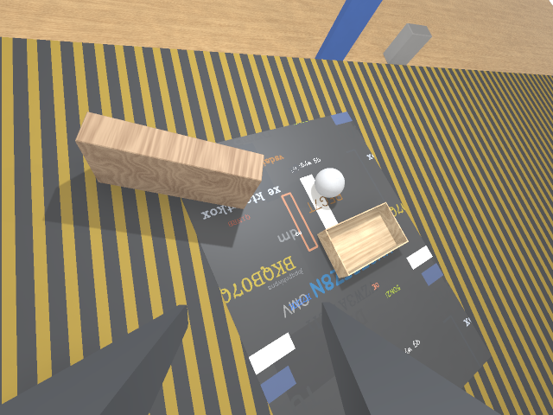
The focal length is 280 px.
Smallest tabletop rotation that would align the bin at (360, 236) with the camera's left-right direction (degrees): 27
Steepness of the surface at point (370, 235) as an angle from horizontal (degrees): 0
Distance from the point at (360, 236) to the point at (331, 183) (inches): 3.7
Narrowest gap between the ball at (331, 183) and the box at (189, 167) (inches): 3.8
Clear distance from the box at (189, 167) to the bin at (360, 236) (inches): 4.3
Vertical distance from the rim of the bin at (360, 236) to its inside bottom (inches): 0.9
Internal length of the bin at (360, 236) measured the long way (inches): 4.6
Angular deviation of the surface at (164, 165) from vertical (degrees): 0
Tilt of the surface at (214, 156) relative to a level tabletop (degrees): 0
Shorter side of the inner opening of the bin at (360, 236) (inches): 2.5
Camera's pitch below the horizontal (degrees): 62
